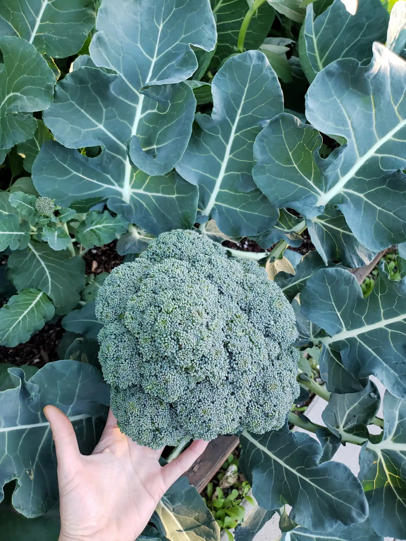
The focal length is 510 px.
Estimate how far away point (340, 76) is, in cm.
48.6
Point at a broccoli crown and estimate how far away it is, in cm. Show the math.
Position in the image: (195, 343)
Edges: (141, 255), (255, 432)
Apparent size = √((255 - 141)² + (432 - 255)²) = 211 px
Actual size ≈ 19.9 cm
Distance = focal length × actual size / apparent size = 510 × 19.9 / 211 = 48.1 cm
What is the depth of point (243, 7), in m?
0.60
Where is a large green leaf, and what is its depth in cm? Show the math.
Position in the image: (233, 147)
Edges: (224, 232), (244, 52)
Apparent size = √((244 - 224)² + (232 - 52)²) = 181 px
Actual size ≈ 19.2 cm
Distance = focal length × actual size / apparent size = 510 × 19.2 / 181 = 54.1 cm
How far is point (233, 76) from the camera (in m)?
0.51
